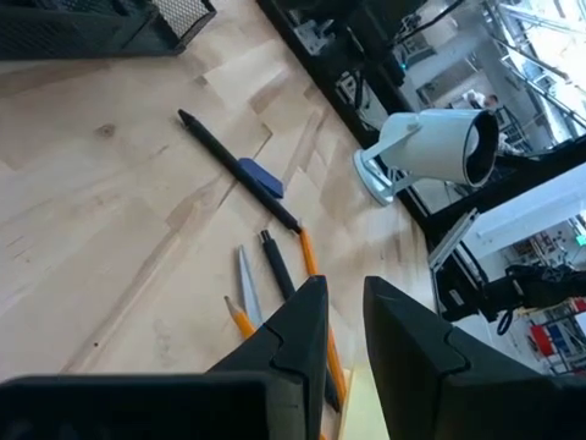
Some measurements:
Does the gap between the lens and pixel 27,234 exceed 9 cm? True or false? true
